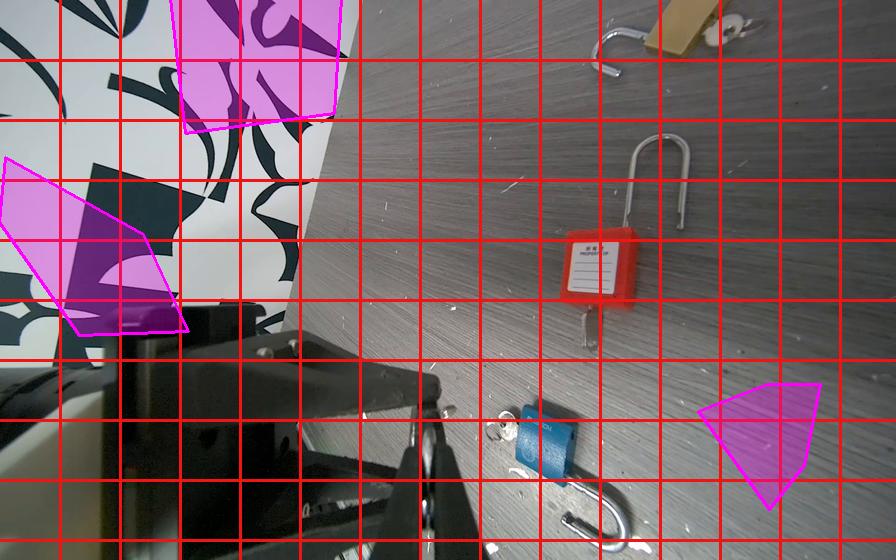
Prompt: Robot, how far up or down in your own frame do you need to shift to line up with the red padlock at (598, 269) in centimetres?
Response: up by 0.8

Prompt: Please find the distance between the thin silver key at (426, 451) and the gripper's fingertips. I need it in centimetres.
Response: 0.7

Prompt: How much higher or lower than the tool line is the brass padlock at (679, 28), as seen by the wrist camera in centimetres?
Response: up by 13.1

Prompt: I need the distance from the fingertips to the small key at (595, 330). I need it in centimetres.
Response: 15.7

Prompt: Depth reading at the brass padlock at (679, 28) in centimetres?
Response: 19.2

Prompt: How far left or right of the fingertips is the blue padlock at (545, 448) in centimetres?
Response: right by 7.9

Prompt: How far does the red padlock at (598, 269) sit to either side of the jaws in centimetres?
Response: right by 10.8

